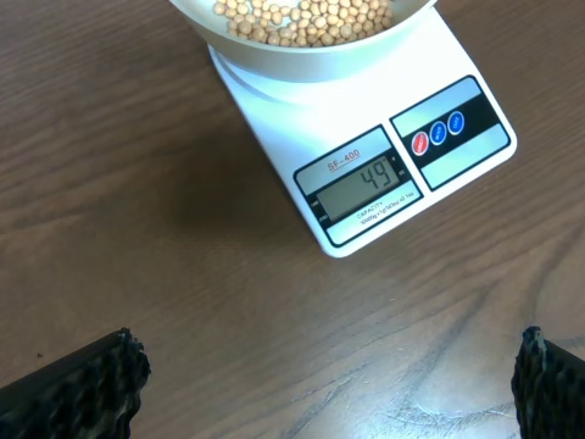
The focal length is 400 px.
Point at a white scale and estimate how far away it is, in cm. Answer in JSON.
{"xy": [383, 138], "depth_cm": 25.7}
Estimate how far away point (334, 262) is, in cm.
26.1
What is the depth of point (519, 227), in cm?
27.1
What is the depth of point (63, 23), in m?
0.282
